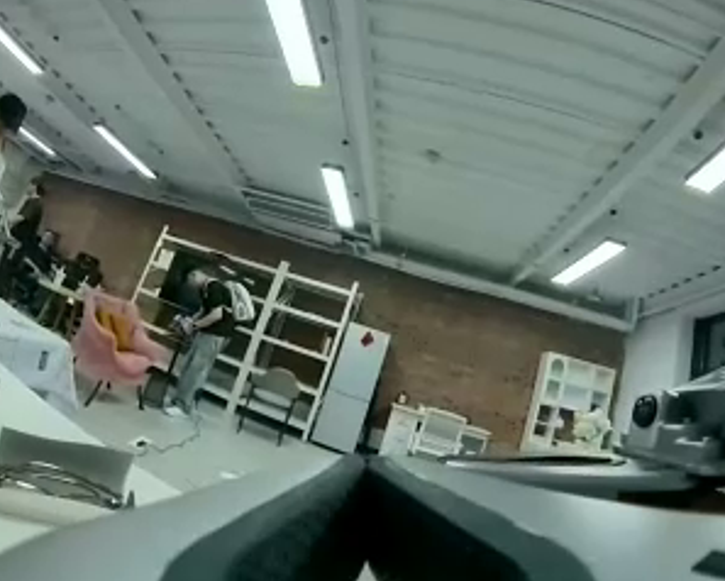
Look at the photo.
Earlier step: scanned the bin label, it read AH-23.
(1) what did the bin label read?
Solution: The bin label read AH-23.
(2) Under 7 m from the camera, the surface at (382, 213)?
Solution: Yes.
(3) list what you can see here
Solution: Gripper jaws, a pink armchair, people, white shelving, a fridge, another chair, a white cabinet, pale tabletops and ceiling lights.
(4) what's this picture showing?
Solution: A tilted view of a room with a brick wall and strip lights, where a person with a backpack stands by white shelving.
